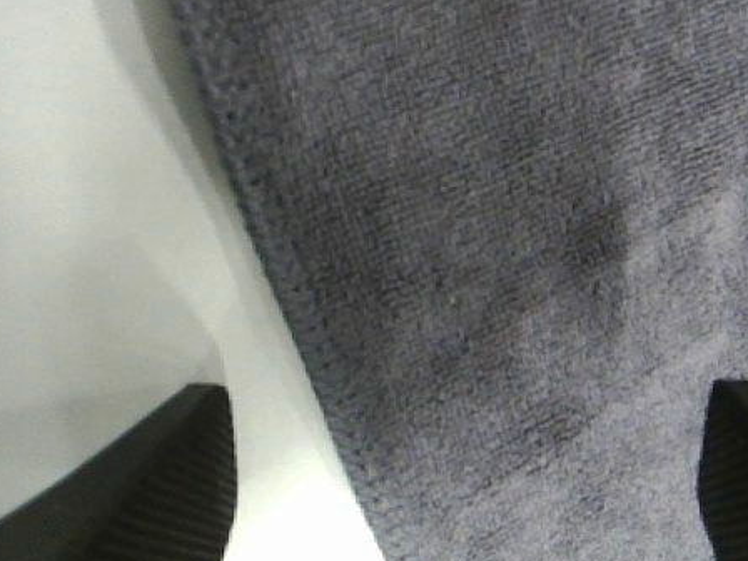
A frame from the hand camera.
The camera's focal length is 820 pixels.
<question>What two moves in the plane normal to the approach direction would put the TCP in line with the towel at <603, 196>? Give it in millimeters.</question>
<answer>right: 25 millimetres, up: 26 millimetres</answer>
<question>Forward distance along the gripper's pointing direction, fingertips to the towel at <603, 196>? Give it in millimeters.</question>
<answer>35 millimetres</answer>
